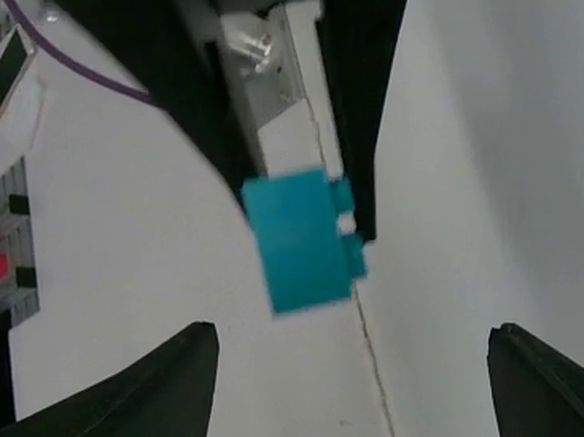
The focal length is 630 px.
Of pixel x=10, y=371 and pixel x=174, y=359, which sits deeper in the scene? pixel x=10, y=371
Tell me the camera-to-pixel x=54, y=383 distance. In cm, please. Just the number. 82.6
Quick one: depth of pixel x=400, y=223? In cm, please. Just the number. 49.7
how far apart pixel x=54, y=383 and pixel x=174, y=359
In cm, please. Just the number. 78.1
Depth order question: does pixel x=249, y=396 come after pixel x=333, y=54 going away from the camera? Yes
